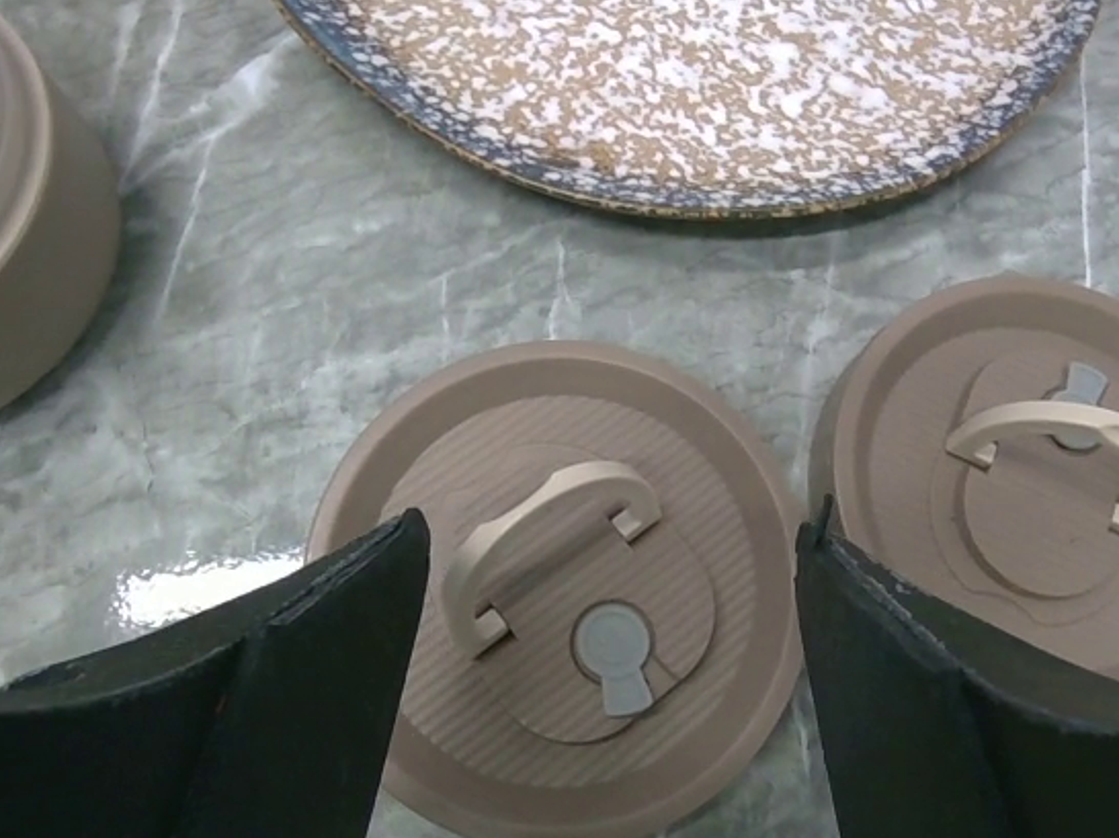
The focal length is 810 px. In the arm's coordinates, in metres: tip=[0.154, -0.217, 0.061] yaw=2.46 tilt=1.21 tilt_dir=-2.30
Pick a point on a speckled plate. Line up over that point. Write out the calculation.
Speckled plate: pixel (669, 80)
Where the gripper would land: (592, 571)
Offset right in the picture ≈ 0.018 m
Offset up in the picture ≈ 0.146 m
Picture right, in the arm's axes = (cos(yaw), sin(yaw)) = (cos(2.46), sin(2.46)) = (-0.777, 0.630)
Picture up, in the arm's axes = (-sin(yaw), cos(yaw)) = (-0.630, -0.777)
Move = offset right · picture right + offset up · picture up = 0.018 · (-0.777, 0.630) + 0.146 · (-0.630, -0.777) = (-0.106, -0.102) m
Target = tip + move = (0.154, -0.217) + (-0.106, -0.102) = (0.048, -0.319) m
Distance to move = √((-0.106)² + (-0.102)²) = 0.147 m
Lined up to begin with (within 0.02 m)? 0.147 ≥ 0.02, so no
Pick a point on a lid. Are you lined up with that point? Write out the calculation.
Lid: pixel (609, 658)
Where the gripper would land: (592, 571)
Offset right in the picture ≈ 0.004 m
Offset up in the picture ≈ -0.020 m
Picture right, in the arm's axes = (cos(yaw), sin(yaw)) = (cos(2.46), sin(2.46)) = (-0.777, 0.630)
Picture up, in the arm's axes = (-sin(yaw), cos(yaw)) = (-0.630, -0.777)
Move = offset right · picture right + offset up · picture up = 0.004 · (-0.777, 0.630) + (-0.020) · (-0.630, -0.777) = (0.009, 0.018) m
Target = tip + move = (0.154, -0.217) + (0.009, 0.018) = (0.163, -0.199) m
Distance to move = √(0.009² + 0.018²) = 0.02012 m
Lined up (within 0.02 m)? 0.02012 ≥ 0.02, so no
